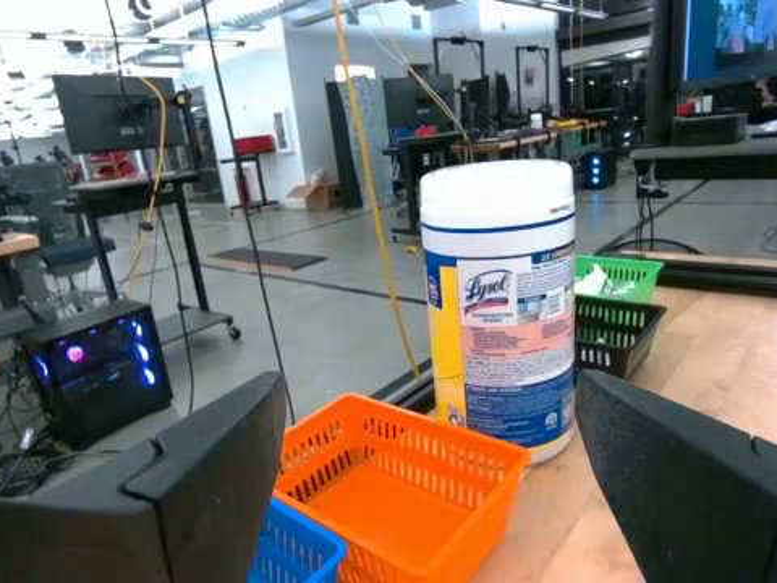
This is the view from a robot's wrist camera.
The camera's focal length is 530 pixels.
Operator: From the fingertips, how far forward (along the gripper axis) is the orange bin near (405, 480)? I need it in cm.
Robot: 21.2
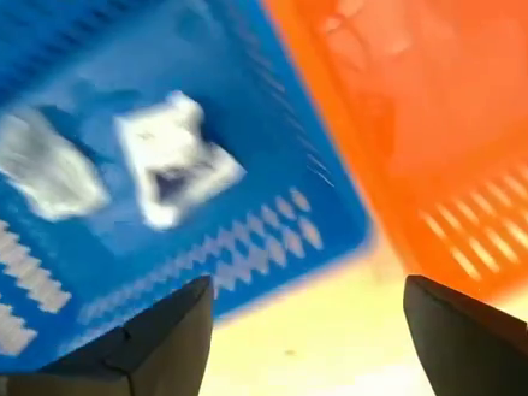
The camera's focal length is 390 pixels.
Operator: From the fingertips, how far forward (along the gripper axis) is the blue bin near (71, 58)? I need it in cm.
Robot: 5.9
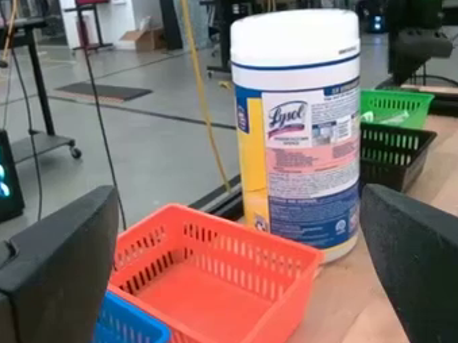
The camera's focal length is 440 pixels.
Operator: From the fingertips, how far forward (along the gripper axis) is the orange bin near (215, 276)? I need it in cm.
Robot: 21.5
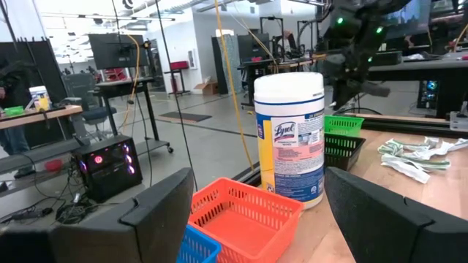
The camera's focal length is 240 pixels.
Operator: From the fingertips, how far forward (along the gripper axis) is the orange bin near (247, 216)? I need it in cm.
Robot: 21.2
